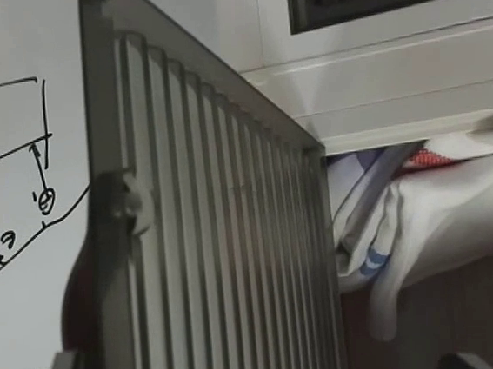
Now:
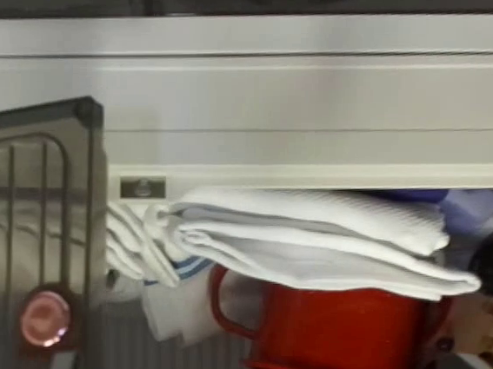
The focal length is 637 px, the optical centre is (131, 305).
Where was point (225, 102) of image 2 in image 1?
out of view
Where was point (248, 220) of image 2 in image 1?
out of view
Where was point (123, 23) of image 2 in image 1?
out of view
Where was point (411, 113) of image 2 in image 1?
out of view
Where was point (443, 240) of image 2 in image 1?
out of view
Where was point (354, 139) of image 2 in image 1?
out of view
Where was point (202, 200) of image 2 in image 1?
out of view
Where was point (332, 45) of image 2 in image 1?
out of view
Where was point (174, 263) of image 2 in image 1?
out of view
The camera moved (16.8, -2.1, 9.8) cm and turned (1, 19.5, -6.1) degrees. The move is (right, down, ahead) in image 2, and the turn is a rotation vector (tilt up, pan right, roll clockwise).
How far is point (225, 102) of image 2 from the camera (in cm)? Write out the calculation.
Match in image 1: out of view, so can't triangulate
Depth by eye ≈ 24.5 cm
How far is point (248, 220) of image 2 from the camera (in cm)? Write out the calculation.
Match in image 1: out of view, so can't triangulate
Depth by eye ≈ 27.8 cm
